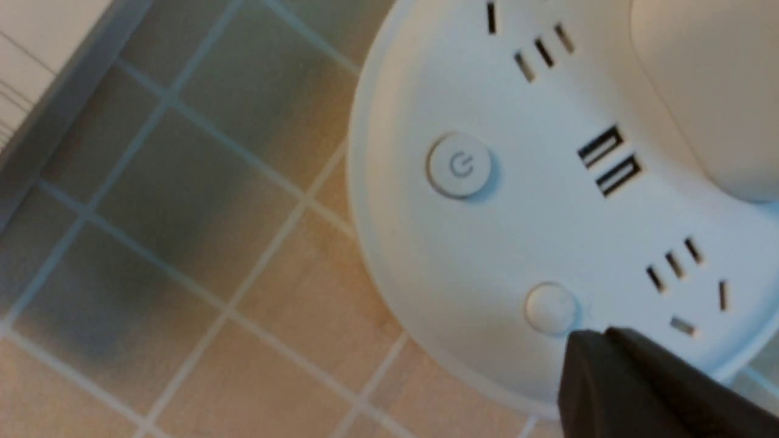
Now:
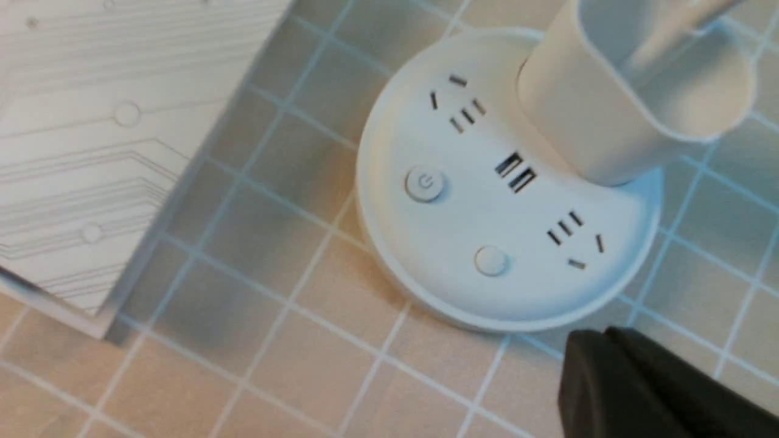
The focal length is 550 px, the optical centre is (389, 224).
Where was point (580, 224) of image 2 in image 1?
[699, 260]
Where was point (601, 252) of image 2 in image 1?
[722, 309]
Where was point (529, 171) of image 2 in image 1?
[631, 161]
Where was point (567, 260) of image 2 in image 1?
[670, 318]
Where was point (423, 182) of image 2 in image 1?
[458, 166]
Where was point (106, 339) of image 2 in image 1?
out of view
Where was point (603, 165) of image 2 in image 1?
[773, 180]
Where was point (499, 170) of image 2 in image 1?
[583, 154]
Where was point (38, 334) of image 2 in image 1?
out of view
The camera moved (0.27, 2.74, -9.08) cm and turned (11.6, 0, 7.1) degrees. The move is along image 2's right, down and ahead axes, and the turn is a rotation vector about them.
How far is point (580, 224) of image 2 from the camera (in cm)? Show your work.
In image 1: (699, 260)
Lens distortion: small
Without the rotation = (699, 260) rotated by (-11.6, 0, -7.1) degrees = (717, 334)
Disparity in x = 717 - 580 = 137 px
Pixels from centre = 717 - 389 = 328 px
Depth = (focal length · move right - pixels from centre · move ahead) / disparity = (550 · 0.27 - 328 · (-9.08)) / 137 = (148.5 - (-2978.24)) / 137 = 3126.74 / 137 = 22.8 cm
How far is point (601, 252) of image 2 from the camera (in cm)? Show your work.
In image 1: (722, 309)
Lens distortion: small
Without the rotation = (722, 309) rotated by (-11.6, 0, -7.1) degrees = (753, 383)
Disparity in x = 753 - 601 = 152 px
Pixels from centre = 753 - 389 = 364 px
Depth = (focal length · move right - pixels from centre · move ahead) / disparity = (550 · 0.27 - 364 · (-9.08)) / 152 = (148.5 - (-3305.12)) / 152 = 3453.62 / 152 = 22.7 cm
